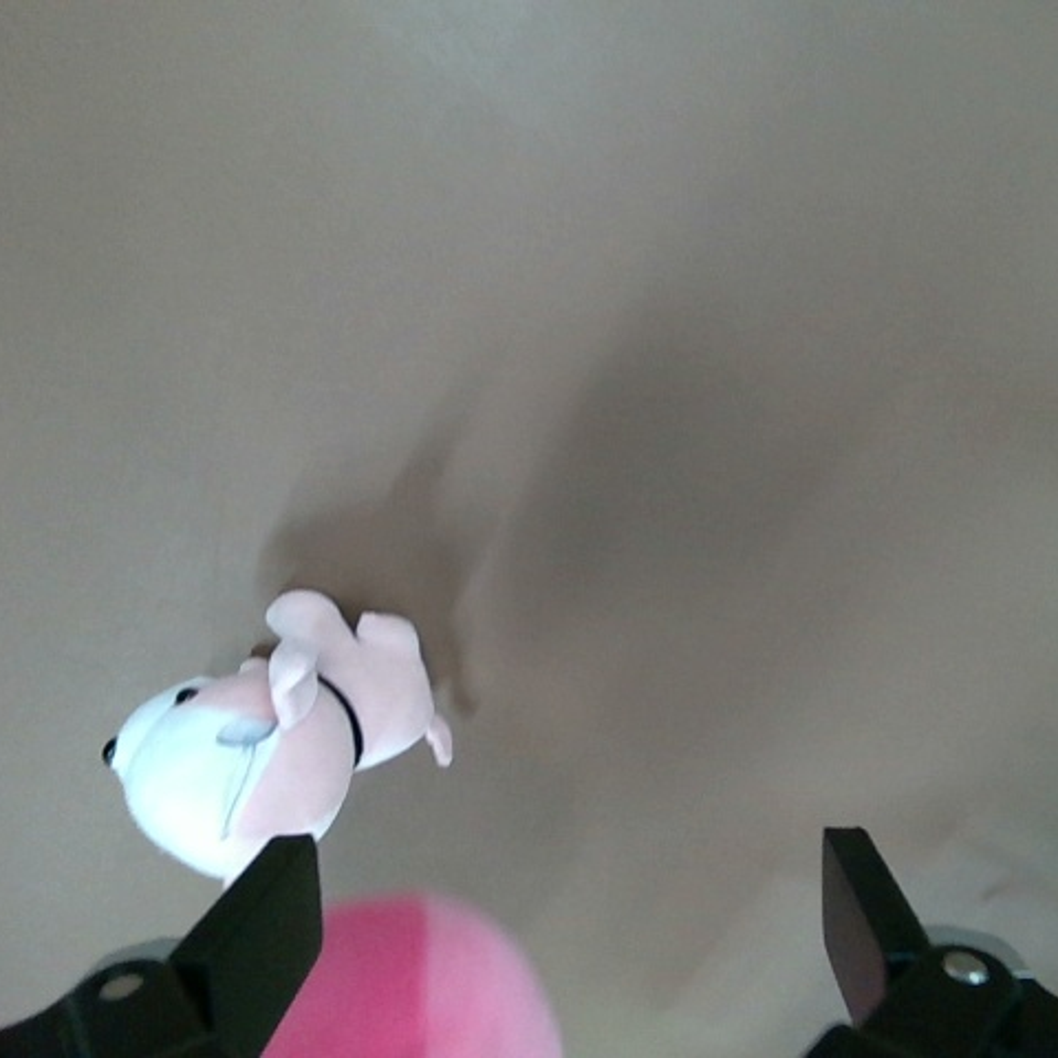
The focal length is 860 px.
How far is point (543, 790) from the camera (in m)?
0.622
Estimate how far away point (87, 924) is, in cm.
62.0
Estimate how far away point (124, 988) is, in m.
0.102
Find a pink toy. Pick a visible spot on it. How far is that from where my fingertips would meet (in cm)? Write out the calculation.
Where the fingertips would meet: at (570, 843), depth ~ 16.4 cm
Pink toy: at (232, 761), depth ~ 39.8 cm
Forward = object depth - fingertip depth = 39.8 - 16.4 = 23.4 cm
Right of the fingertips ~ -17.4 cm
Down from the fingertips ~ 4.8 cm
Straight-line distance = sqrt(forward**2 + right**2 + down**2) = sqrt(23.4**2 + (-17.4)**2 + 4.8**2) = 29.6 cm
